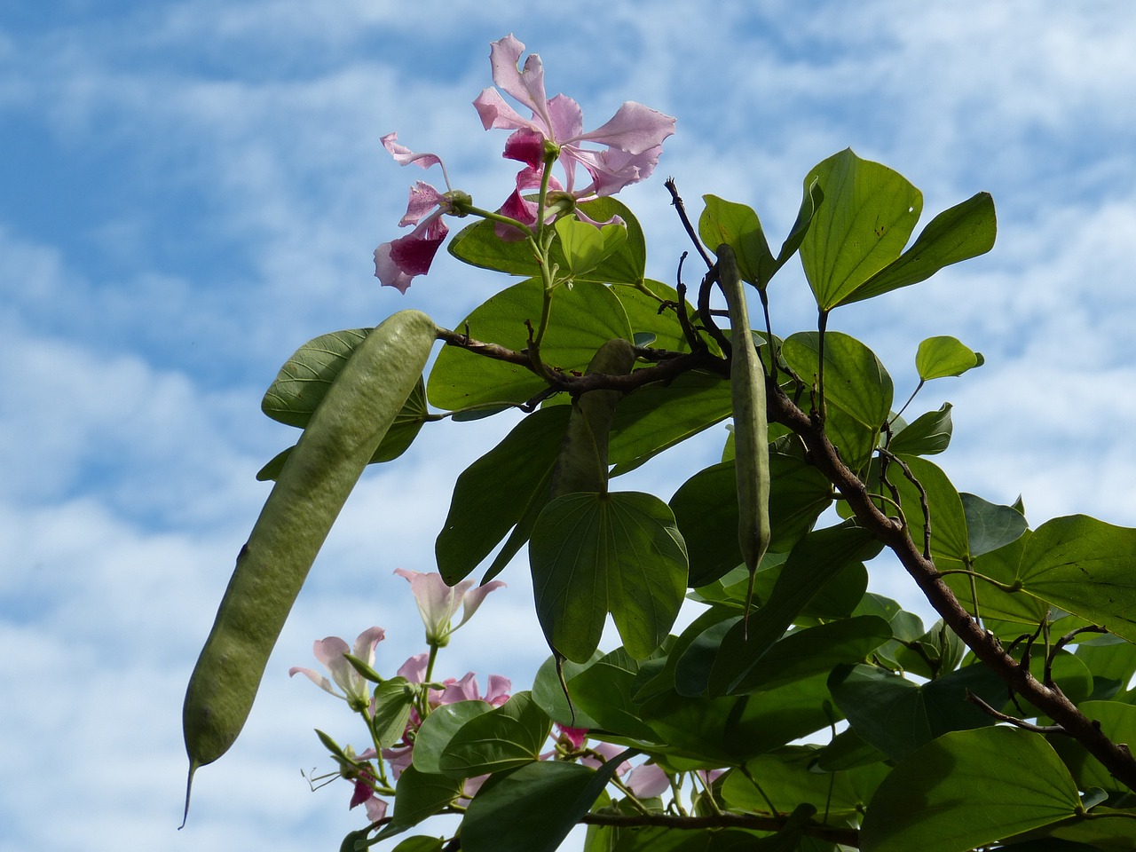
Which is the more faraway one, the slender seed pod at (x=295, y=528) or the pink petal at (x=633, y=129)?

The pink petal

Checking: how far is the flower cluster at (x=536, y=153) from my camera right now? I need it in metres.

0.622 metres

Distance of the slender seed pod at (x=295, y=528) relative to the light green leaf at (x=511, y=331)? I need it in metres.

0.188 metres

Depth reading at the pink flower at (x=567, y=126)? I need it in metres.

0.616 metres

